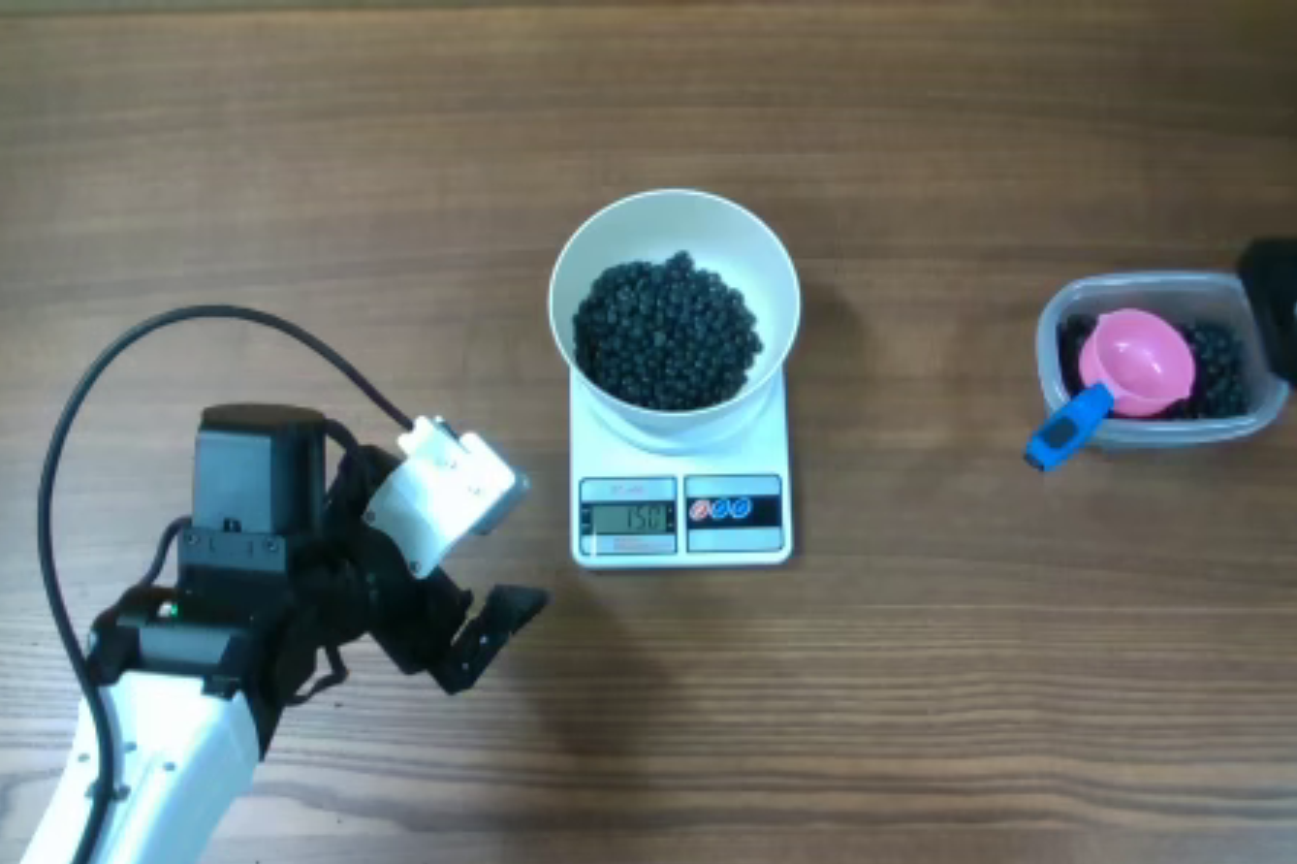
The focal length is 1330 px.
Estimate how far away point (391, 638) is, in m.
0.732
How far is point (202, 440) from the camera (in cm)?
60.2
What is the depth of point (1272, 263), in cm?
54.5
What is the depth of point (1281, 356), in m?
0.504
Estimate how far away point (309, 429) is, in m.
0.629
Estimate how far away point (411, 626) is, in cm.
72.2
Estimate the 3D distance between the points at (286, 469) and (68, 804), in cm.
18.7
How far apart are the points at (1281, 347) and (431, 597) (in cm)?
42.5
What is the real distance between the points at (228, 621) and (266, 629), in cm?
1.6
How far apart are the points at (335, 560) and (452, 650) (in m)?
0.091
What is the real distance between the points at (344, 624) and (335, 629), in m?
0.006
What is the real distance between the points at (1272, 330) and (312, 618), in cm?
42.7
